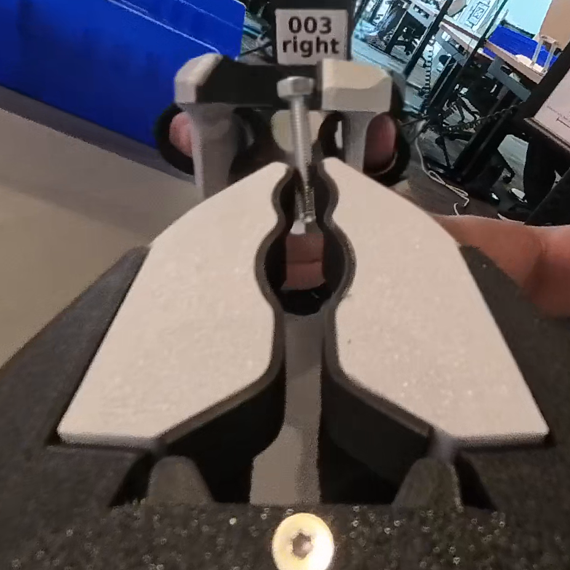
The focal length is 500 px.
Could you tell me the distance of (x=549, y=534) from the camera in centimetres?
5.7

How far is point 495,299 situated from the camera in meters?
0.083

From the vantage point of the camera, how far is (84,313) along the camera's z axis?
0.084 m

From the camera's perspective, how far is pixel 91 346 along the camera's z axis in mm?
79

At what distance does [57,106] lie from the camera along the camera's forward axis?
1.266 feet

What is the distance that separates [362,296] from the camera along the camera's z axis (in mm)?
85

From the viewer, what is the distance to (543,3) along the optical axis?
12.295ft

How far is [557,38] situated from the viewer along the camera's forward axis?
2.104m

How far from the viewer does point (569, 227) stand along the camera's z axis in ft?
1.496
